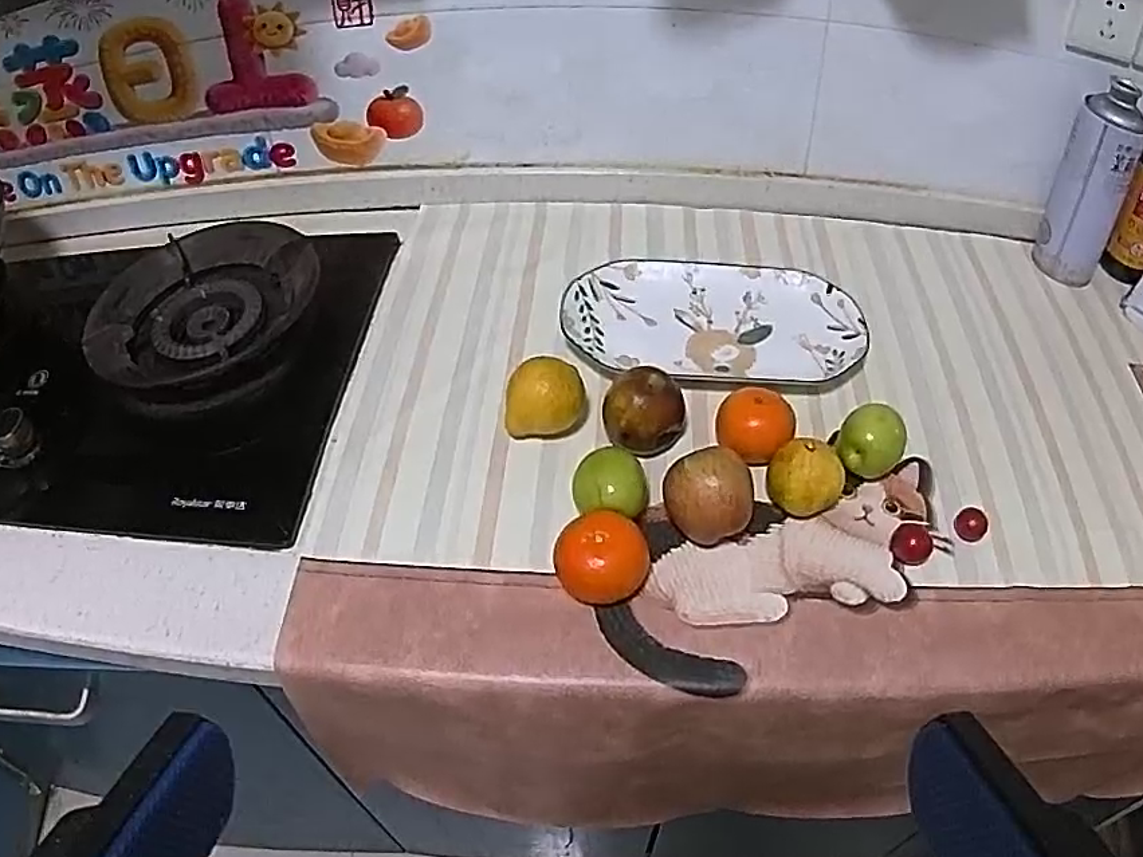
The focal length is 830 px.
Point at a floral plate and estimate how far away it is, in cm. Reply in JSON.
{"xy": [692, 318], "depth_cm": 74.6}
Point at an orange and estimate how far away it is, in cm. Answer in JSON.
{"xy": [603, 561], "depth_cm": 54.3}
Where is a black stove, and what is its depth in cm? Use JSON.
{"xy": [193, 428], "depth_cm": 67.8}
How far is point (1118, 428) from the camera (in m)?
0.663
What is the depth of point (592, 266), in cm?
80.8
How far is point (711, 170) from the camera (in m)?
0.845
